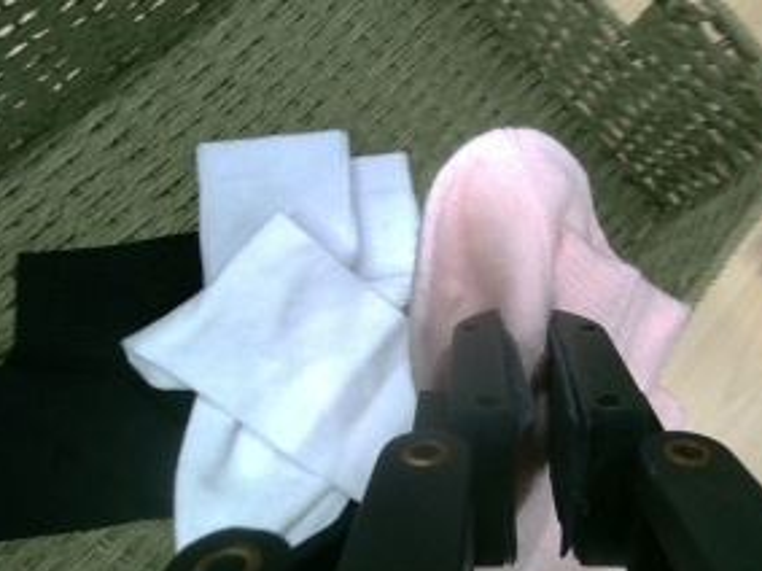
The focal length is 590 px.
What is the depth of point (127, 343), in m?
0.24
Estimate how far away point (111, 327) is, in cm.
25.1
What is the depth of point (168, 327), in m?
0.24
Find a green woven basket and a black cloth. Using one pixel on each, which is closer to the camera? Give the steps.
Green woven basket: pixel (65, 95), depth ~ 26.1 cm
Black cloth: pixel (41, 437), depth ~ 23.5 cm
Comparison: 23.5 < 26.1
Closer to the camera: black cloth
